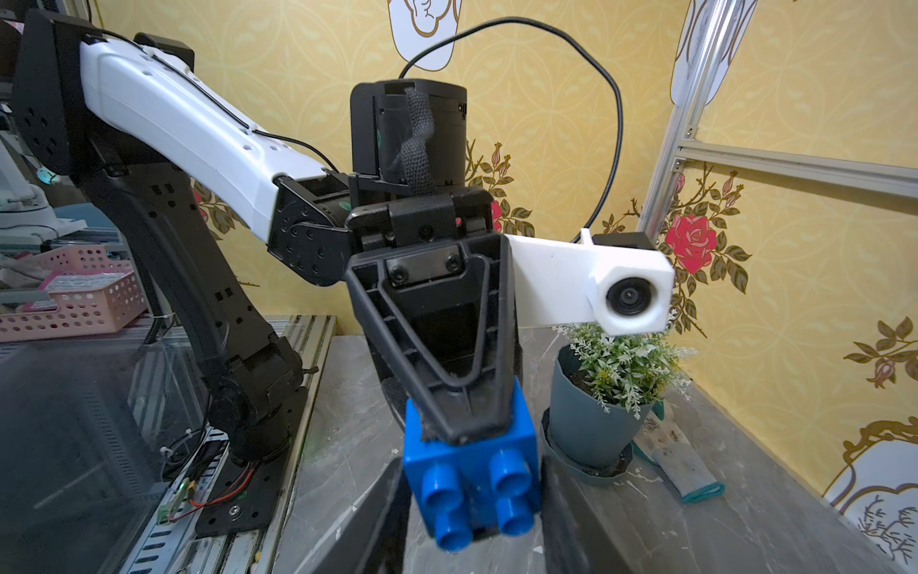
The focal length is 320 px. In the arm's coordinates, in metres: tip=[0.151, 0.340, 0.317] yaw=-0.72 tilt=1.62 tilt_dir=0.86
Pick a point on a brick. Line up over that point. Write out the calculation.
Brick: pixel (471, 477)
Spot straight below the gripper: (471, 472)
Error right in the image ≈ -0.001 m
Error up in the image ≈ -0.011 m
Image right, in the arm's axes = (cos(yaw), sin(yaw)) = (cos(-0.72), sin(-0.72)) = (0.752, -0.659)
Image up, in the arm's axes = (-sin(yaw), cos(yaw)) = (0.659, 0.752)
Move = error right * image right + error up * image up = -0.001 * (0.752, -0.659) + (-0.011) * (0.659, 0.752) = (-0.008, -0.008) m
Goal = tip + move = (0.151, 0.340) + (-0.008, -0.008) = (0.143, 0.332) m
Distance to move = sqrt((-0.008)^2 + (-0.008)^2) = 0.011 m
Already lined up (within 0.02 m)? 0.011 < 0.02, so yes
